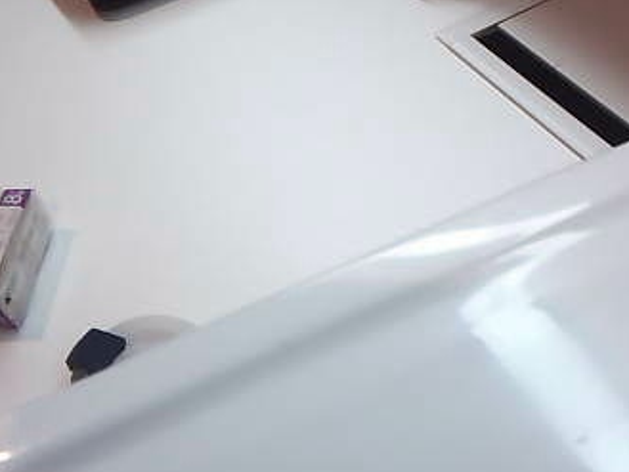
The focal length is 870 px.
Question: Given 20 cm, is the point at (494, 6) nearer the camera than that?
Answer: no

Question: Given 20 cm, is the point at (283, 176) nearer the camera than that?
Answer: no

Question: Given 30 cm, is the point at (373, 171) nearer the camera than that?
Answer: no

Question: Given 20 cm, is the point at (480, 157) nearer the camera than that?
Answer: no

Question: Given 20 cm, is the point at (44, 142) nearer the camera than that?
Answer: no

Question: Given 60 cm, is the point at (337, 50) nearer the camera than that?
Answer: yes

